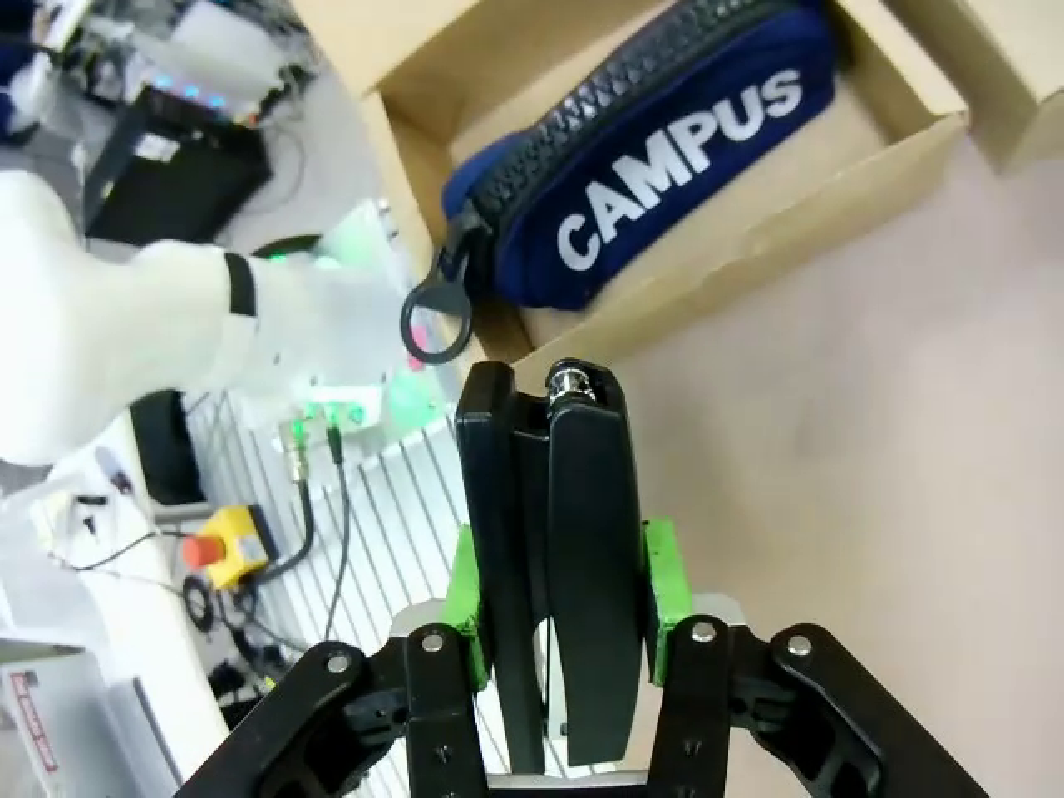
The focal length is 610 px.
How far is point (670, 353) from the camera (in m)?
0.310
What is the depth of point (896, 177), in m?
0.205
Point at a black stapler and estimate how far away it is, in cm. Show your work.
Location: (574, 482)
Endpoints: (480, 572), (641, 549)
Size in pixels = sqrt((641 - 480)^2 + (572 - 549)^2) = 163 px
Real size ≈ 3.3 cm
Depth = focal length * real size / size in pixels = 610 * 3.3 / 163 = 12.3 cm
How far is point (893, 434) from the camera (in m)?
0.258
